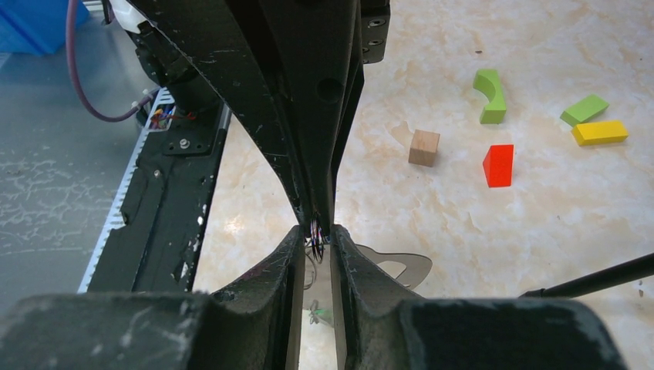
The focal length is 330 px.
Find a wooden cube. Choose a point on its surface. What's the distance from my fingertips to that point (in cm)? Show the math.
Where the fingertips would meet: at (318, 233), depth ≈ 14.9 cm
Wooden cube: at (426, 139), depth ≈ 39.3 cm
Ahead = object depth - fingertip depth = 39.3 - 14.9 = 24.4 cm
Right of the fingertips ≈ 12.1 cm
Down from the fingertips ≈ -7.7 cm
Distance = √(ahead² + right² + down²) = √(24.4² + 12.1² + (-7.7)²) = 28.3 cm
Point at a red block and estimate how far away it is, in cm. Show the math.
Pixel: (498, 162)
Opposite edges: (498, 145), (498, 186)
Size in the image = 186 - 145 = 41 px
Actual size ≈ 4.8 cm
Distance from the camera = focal length · actual size / size in the image = 330 · 4.8 / 41 = 38.6 cm
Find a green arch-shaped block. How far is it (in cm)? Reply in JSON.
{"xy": [487, 84], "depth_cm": 44.6}
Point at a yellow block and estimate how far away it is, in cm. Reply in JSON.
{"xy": [595, 132], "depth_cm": 39.2}
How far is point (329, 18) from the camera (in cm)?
7.6
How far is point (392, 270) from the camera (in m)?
0.35
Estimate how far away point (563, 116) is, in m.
0.42
